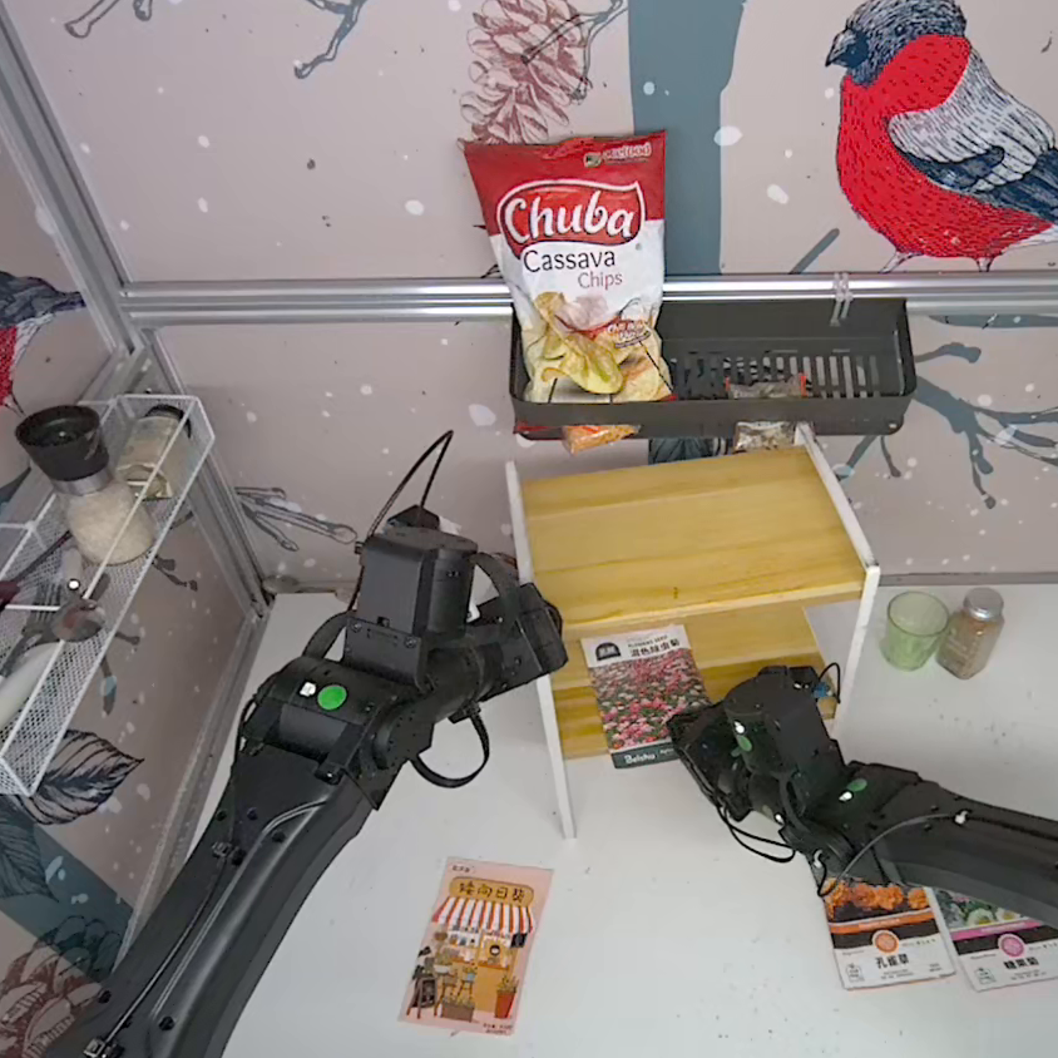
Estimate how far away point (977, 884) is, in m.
0.573
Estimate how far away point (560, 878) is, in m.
0.965
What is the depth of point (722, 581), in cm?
77.0
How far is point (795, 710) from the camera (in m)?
0.672
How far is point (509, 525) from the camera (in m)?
0.788
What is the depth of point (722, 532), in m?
0.820
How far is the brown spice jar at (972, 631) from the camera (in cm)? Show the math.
Endpoints: (951, 673), (993, 589)
True size ≈ 11.4 cm
Size in pixels = √((993 − 951)² + (673 − 589)²) = 94 px
Focal length ≈ 910 px
Depth = focal length × true size / size in pixels = 910 × 11.4 / 94 = 110.4 cm
